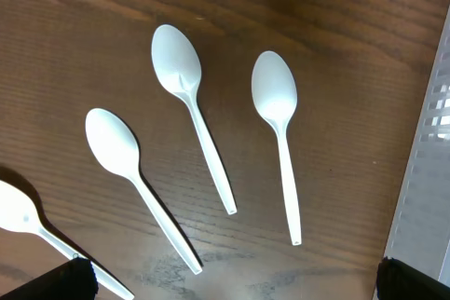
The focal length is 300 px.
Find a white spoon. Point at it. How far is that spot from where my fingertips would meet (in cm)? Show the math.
Where the fingertips would meet: pixel (229, 275), depth ≈ 9.5 cm
White spoon: pixel (272, 80), depth ≈ 25.2 cm
Ahead = object depth − fingertip depth = 25.2 − 9.5 = 15.7 cm
Right of the fingertips ≈ 3.5 cm
Down from the fingertips ≈ -10.7 cm
Distance = √(ahead² + right² + down²) = √(15.7² + 3.5² + (-10.7)²) = 19.3 cm
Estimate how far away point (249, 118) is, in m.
0.26
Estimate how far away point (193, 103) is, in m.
0.26
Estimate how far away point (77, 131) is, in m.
0.26
